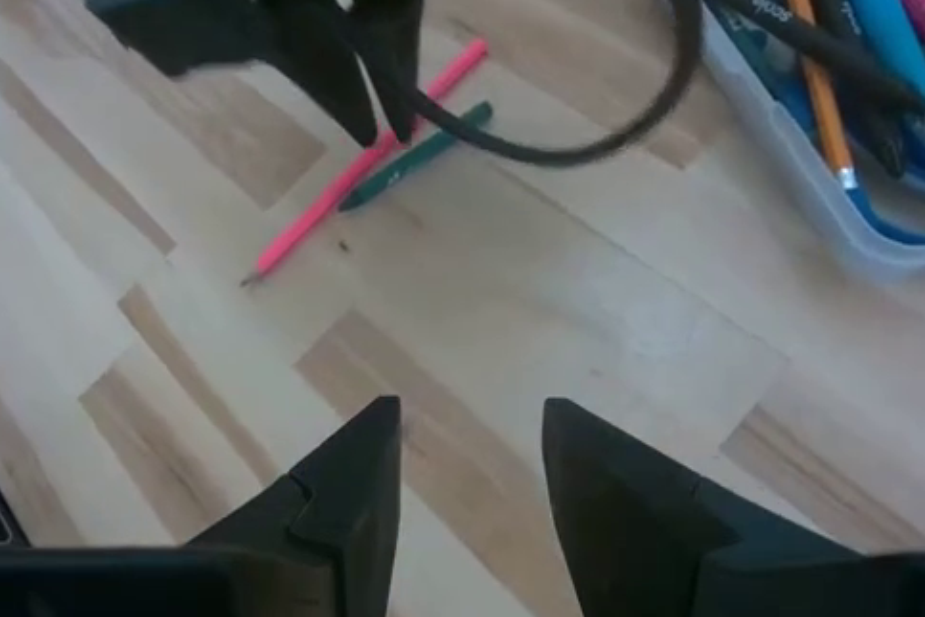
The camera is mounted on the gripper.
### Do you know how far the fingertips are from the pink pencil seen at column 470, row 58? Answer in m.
0.255 m

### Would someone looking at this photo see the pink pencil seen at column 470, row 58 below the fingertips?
no

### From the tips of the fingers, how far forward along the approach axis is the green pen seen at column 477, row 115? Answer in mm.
220 mm

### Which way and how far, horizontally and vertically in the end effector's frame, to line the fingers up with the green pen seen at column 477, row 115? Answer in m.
right by 0.020 m, up by 0.040 m

